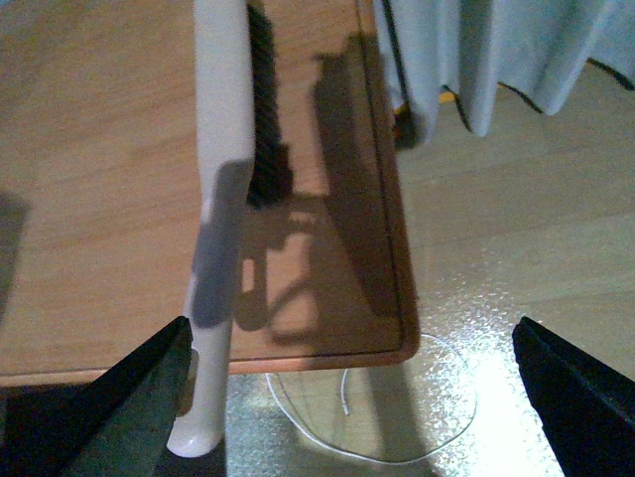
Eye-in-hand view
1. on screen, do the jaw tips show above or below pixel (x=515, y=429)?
Above
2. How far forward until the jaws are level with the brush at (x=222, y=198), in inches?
Around 4.8 inches
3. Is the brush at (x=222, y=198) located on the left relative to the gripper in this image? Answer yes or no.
Yes
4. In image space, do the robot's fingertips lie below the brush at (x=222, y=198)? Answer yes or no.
Yes
